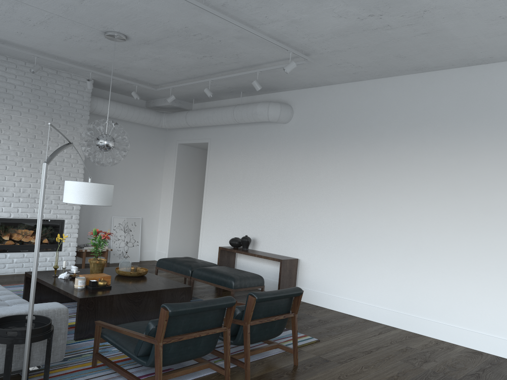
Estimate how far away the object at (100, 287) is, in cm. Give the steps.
Edges: (86, 288), (111, 287)
True span ≈ 26.3 cm
Span in pixels = √((111 − 86)² + (288 − 287)²) = 25 px
Focal length ≈ 440 px
Depth = focal length × true span ÷ span in pixels = 440 × 26.3 ÷ 25 = 462.9 cm
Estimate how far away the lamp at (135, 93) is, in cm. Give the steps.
Edges: (135, 85), (139, 99)
True span ≈ 24.3 cm
Span in pixels = √((139 − 135)² + (99 − 85)²) = 15 px
Depth = focal length × true span ÷ span in pixels = 440 × 24.3 ÷ 15 = 712.8 cm
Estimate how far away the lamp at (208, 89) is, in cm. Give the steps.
Edges: (208, 81), (211, 97)
True span ≈ 24.7 cm
Span in pixels = √((211 − 208)² + (97 − 81)²) = 16 px
Depth = focal length × true span ÷ span in pixels = 440 × 24.7 ÷ 16 = 679.2 cm
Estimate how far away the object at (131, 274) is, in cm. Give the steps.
Edges: (115, 272), (147, 272)
True span ≈ 38.9 cm
Span in pixels = 147 − 115 = 32 px
Depth = focal length × true span ÷ span in pixels = 440 × 38.9 ÷ 32 = 534.9 cm
